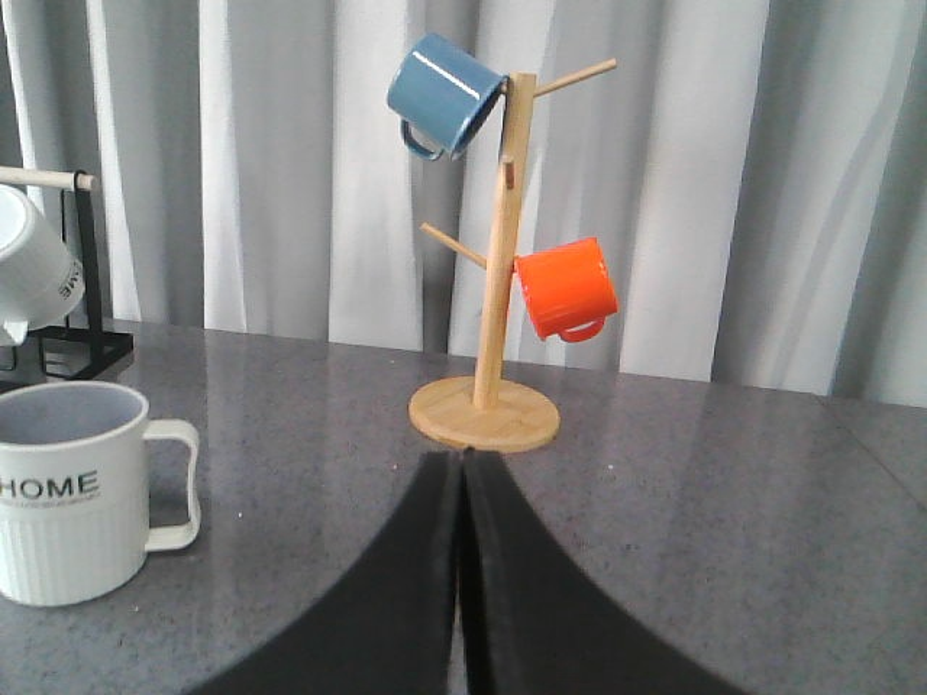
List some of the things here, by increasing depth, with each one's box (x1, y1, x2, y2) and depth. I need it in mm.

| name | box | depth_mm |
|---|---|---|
| white mug | [0, 381, 201, 607] | 356 |
| blue mug | [387, 33, 507, 161] | 519 |
| red mug | [514, 237, 618, 343] | 556 |
| wooden mug tree | [408, 59, 617, 453] | 610 |
| black rack | [0, 171, 133, 381] | 677 |
| white curtain | [0, 0, 927, 405] | 696 |

